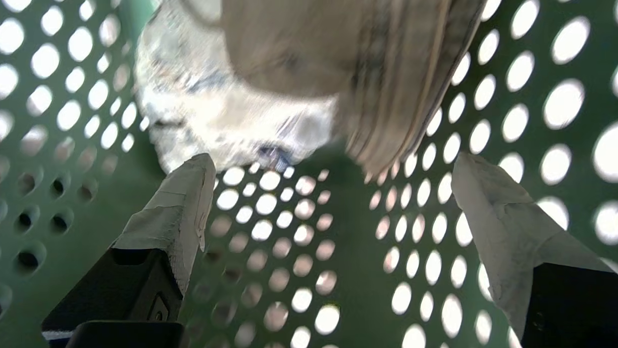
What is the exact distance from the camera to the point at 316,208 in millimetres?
320

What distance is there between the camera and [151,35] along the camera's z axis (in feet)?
0.734

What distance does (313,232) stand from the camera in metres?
0.305

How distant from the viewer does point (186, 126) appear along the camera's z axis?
0.263 metres
